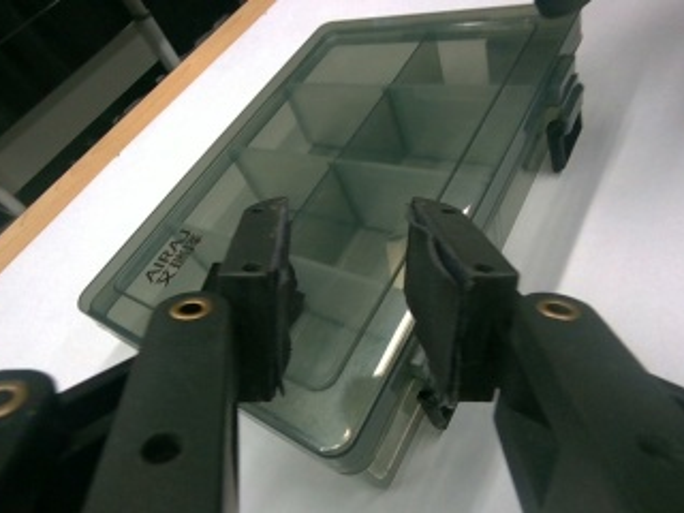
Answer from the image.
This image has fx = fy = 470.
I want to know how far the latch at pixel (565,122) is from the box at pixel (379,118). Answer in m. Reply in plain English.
They're about 0.074 meters apart.
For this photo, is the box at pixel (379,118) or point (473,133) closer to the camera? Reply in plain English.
Pretty sure it's point (473,133).
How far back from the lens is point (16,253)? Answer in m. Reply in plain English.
0.353 meters or so.
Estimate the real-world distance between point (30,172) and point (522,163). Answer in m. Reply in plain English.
Around 1.691 meters.
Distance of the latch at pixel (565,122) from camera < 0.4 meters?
Yes
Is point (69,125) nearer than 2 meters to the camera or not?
Yes
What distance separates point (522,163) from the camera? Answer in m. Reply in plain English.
It's 0.172 meters away.
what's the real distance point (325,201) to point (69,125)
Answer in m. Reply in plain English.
~1.672 meters
